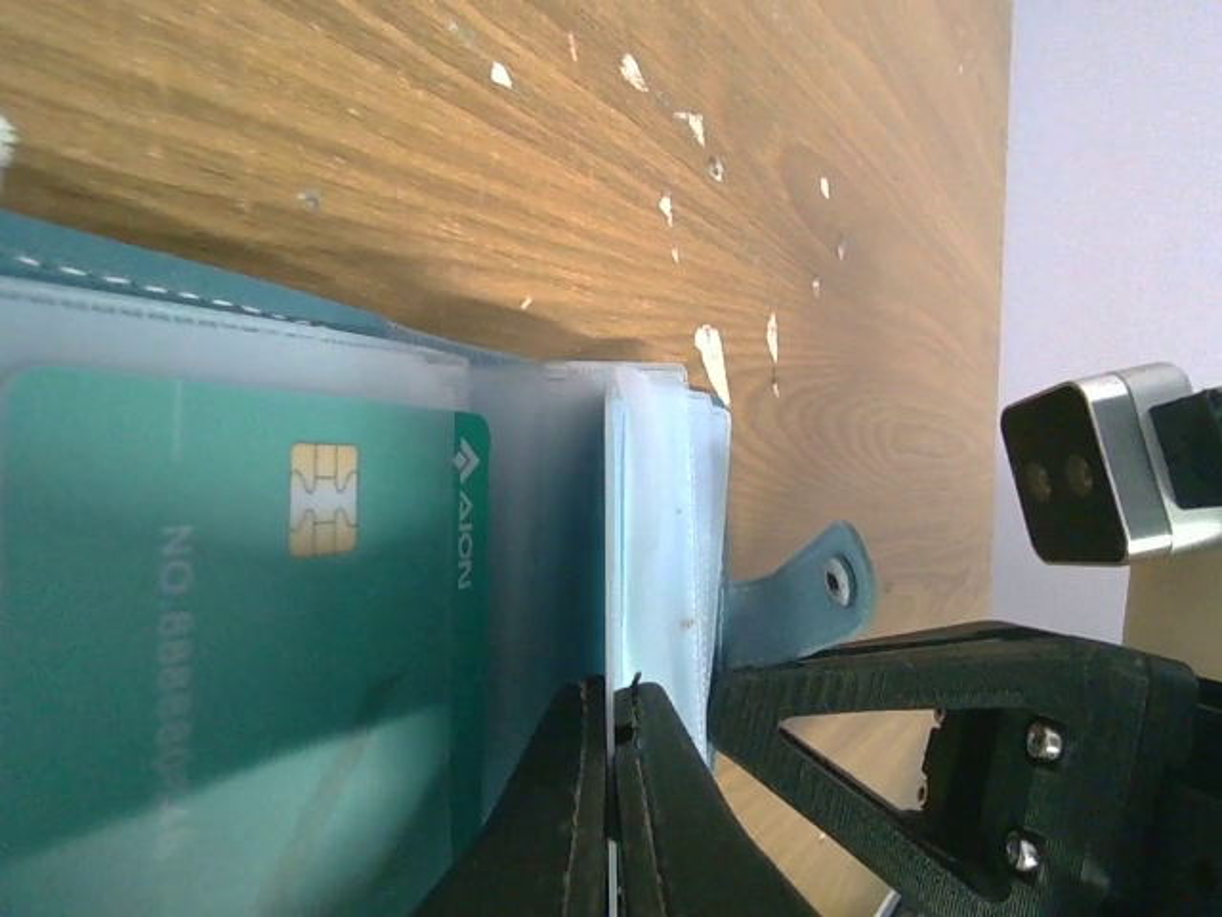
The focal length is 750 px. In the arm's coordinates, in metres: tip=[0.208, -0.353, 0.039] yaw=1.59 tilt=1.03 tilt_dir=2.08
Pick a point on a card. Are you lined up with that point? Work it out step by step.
Card: at (243, 572)
Going straight down, the gripper lands at: (480, 701)
Offset right in the picture ≈ -0.035 m
Offset up in the picture ≈ 0.024 m
Picture right, in the arm's axes = (cos(yaw), sin(yaw)) = (cos(1.59), sin(1.59)) = (-0.019, 1.000)
Picture up, in the arm's axes = (-sin(yaw), cos(yaw)) = (-1.000, -0.019)
Move = offset right × picture right + offset up × picture up = -0.035 × (-0.019, 1.000) + 0.024 × (-1.000, -0.019) = (-0.023, -0.035) m
Target = tip + move = (0.208, -0.353) + (-0.023, -0.035) = (0.185, -0.388) m
Distance to move = √((-0.023)² + (-0.035)²) = 0.042 m
Lined up (within 0.02 m)? 0.042 ≥ 0.02, so no
